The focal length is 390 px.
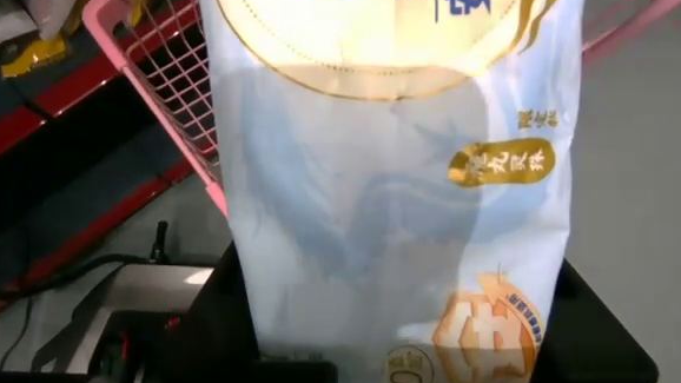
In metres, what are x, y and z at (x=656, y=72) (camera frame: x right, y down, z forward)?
(0.900, -0.339, 1.085)

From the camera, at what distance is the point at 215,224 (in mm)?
1100

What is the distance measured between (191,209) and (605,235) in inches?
45.70

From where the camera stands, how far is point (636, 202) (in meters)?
1.076

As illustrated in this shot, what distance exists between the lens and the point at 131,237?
43.29 inches

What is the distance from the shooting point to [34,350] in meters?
1.092

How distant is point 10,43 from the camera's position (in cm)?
59.7

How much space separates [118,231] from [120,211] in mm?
109

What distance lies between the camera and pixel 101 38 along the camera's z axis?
1.310 ft

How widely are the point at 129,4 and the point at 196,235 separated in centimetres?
78.3

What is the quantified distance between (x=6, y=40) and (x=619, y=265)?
1.400 m

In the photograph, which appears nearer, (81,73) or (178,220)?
(81,73)

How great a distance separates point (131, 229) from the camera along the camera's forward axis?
1.100m

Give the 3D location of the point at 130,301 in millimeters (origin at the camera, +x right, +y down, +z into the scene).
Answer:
(-463, 242, 863)

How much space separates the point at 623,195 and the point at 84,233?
1.465 metres

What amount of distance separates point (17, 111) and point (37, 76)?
0.210 ft

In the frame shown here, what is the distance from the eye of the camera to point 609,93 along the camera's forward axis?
1082 mm

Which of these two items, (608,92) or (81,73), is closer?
(81,73)

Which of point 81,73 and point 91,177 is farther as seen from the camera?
point 91,177

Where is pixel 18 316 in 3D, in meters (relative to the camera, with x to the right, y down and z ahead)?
(-0.890, 0.346, 1.094)

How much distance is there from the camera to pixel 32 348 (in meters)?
1.094
